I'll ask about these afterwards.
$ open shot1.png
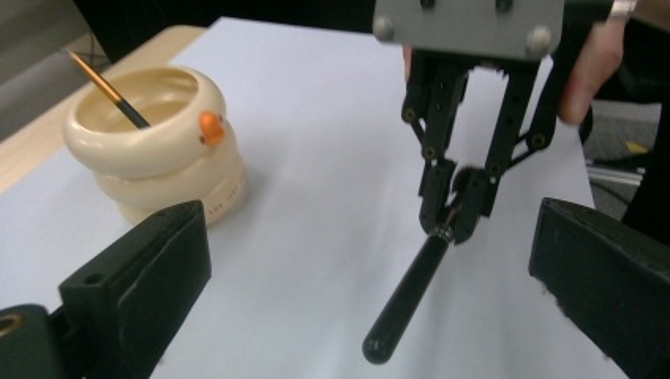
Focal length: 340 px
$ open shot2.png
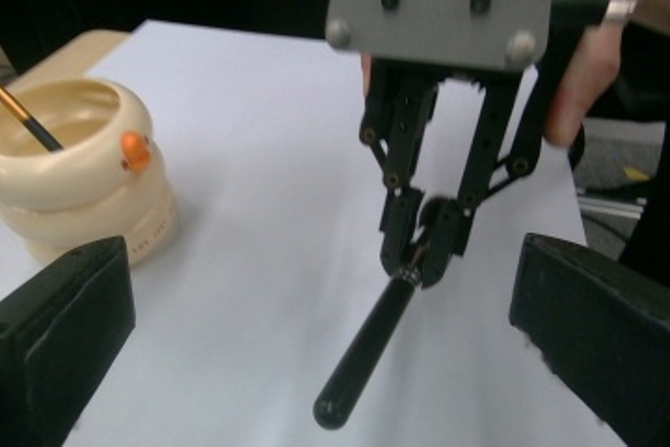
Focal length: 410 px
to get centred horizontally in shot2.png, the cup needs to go right.
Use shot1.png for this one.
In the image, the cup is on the left.
